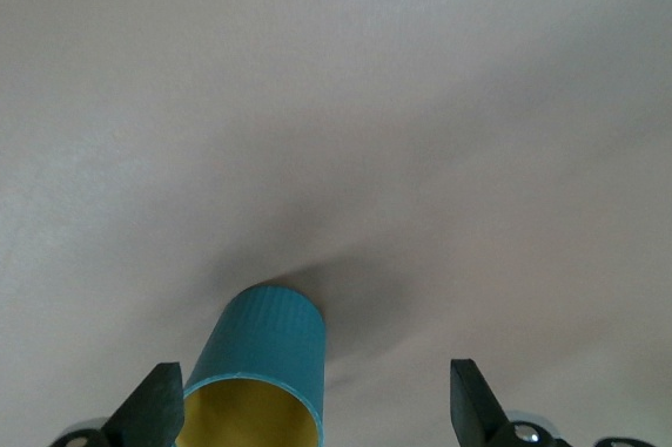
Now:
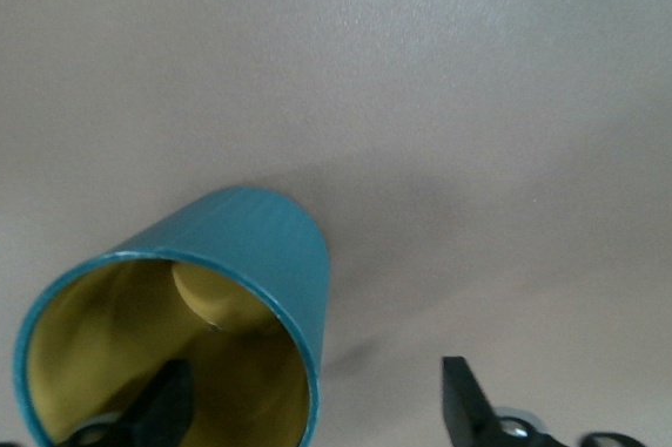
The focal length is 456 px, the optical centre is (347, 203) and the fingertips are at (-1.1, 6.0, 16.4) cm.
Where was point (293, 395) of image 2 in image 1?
[309, 422]
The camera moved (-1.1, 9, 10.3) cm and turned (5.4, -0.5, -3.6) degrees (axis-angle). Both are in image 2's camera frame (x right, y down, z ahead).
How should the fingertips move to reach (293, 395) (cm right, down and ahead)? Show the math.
In image 1: (309, 422)
Lens distortion: small
With the camera's turn undone = (309, 422) rotated by (-5.4, 0.5, 3.6) degrees = (295, 474)
Disparity in y = 474 − 395 = 79 px
Pixels from centre = 474 − 203 = 271 px
Depth = (focal length × move down − pixels from centre × move ahead) ÷ disparity = (456 × 9 − 271 × 10.3) ÷ 79 = (4104 − 2791.3) ÷ 79 = 1312.7 ÷ 79 = 16.6 cm
Right of the camera = (x − centre x) × depth ÷ focal length = (293 − 347) × 16.6 ÷ 456 = -2.0 cm
Down from the camera = (y − centre y) × depth ÷ focal length = (395 − 203) × 16.6 ÷ 456 = 7.0 cm
From the fingertips = (right, down, depth) − fingertips = (-2.0, 7.0, 16.6) − (-1.1, 6.0, 16.4) = (-0.9, 1.0, 0.2) cm
Between the fingers? maybe
